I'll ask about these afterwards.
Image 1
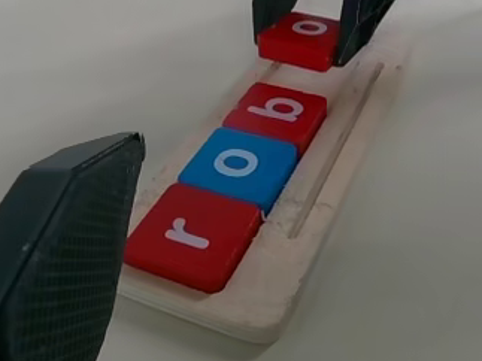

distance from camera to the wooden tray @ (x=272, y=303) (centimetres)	16.4
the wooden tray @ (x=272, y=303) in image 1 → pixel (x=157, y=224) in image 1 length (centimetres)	4.1
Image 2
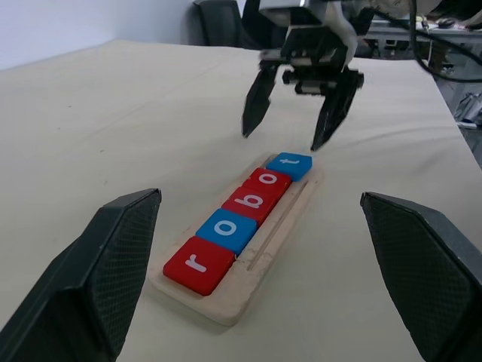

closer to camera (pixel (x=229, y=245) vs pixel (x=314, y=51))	pixel (x=229, y=245)
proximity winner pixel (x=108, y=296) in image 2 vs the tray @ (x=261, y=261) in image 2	pixel (x=108, y=296) in image 2
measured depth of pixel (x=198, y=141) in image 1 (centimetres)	21.6
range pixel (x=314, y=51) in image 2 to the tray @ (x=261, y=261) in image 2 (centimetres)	16.5
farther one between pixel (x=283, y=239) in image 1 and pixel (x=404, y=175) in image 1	pixel (x=404, y=175) in image 1
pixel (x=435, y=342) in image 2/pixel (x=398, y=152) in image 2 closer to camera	pixel (x=435, y=342) in image 2
